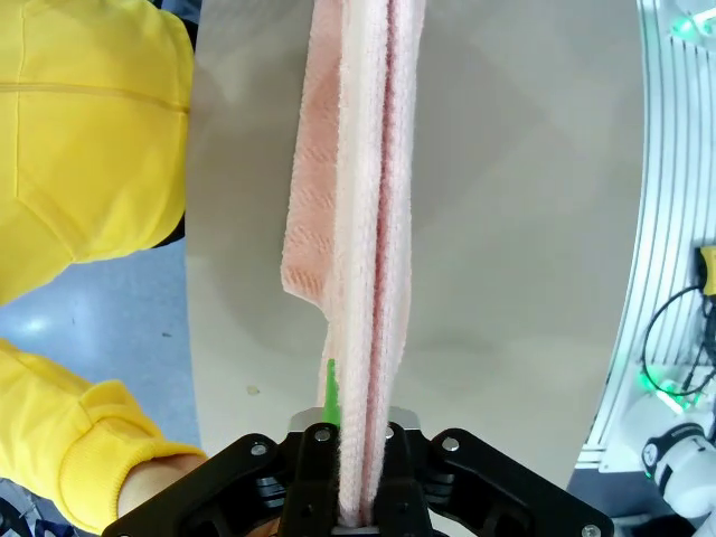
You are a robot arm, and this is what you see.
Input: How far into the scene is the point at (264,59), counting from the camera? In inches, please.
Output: Its depth is about 18.2 in.
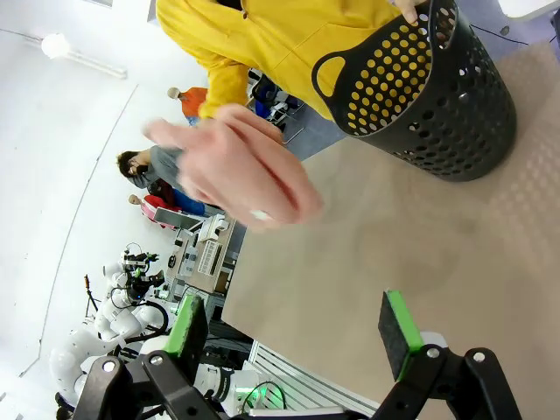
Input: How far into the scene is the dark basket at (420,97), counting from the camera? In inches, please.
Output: Its depth is about 11.6 in.
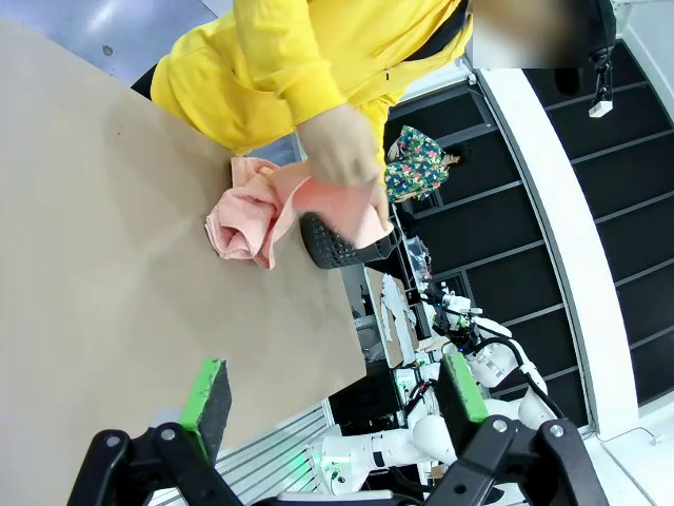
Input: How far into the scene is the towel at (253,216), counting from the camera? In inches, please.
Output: Its depth is about 29.3 in.
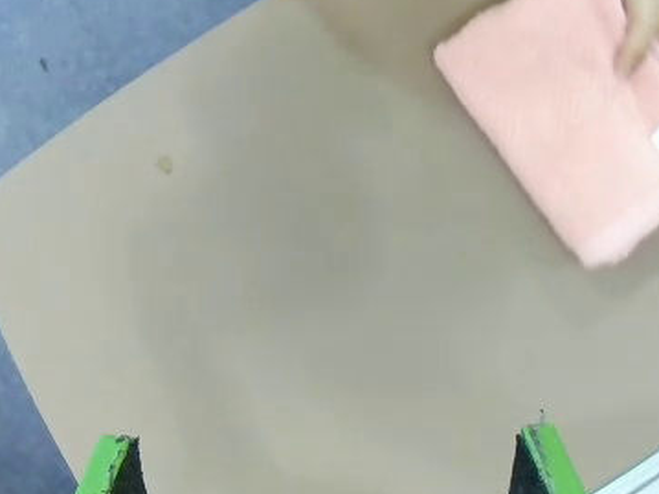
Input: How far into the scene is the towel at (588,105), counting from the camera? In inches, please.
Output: Its depth is about 22.2 in.
